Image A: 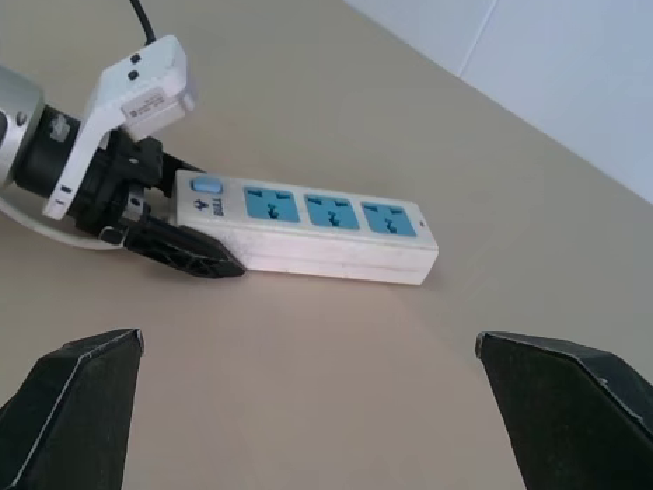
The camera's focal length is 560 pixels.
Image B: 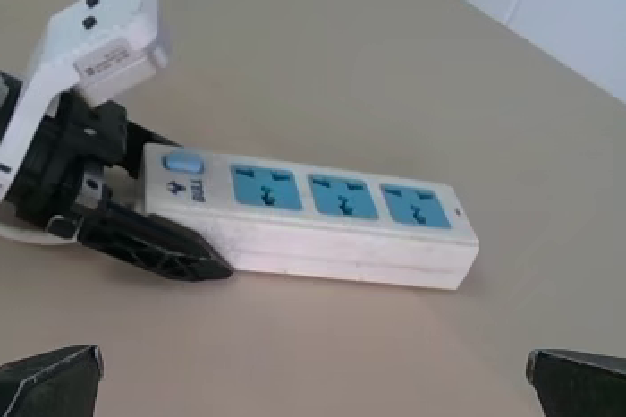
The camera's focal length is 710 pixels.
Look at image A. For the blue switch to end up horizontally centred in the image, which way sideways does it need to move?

Right.

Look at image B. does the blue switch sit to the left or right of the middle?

Left.

